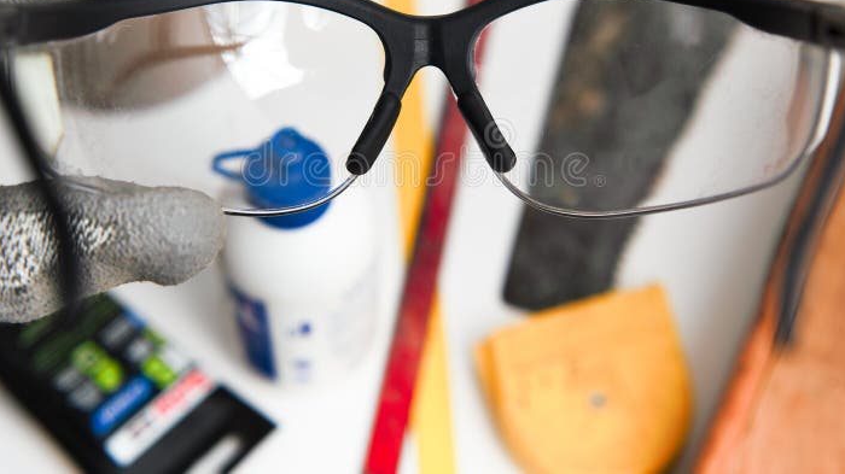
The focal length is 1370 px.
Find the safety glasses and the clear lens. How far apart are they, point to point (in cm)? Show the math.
Safety glasses: pixel (357, 60), depth ≈ 22.6 cm
Clear lens: pixel (204, 98), depth ≈ 23.3 cm
Gap across the image ≈ 2.7 cm
Depth gap = 23.3 - 22.6 = 0.7 cm
Total distance = √(gap across the image² + depth gap²) = √(2.7² + 0.7²) = 2.8 cm
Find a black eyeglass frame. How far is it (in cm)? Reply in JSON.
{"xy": [448, 59], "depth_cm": 21.7}
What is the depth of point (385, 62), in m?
0.220
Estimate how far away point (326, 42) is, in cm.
22.6
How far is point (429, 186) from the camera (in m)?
0.285
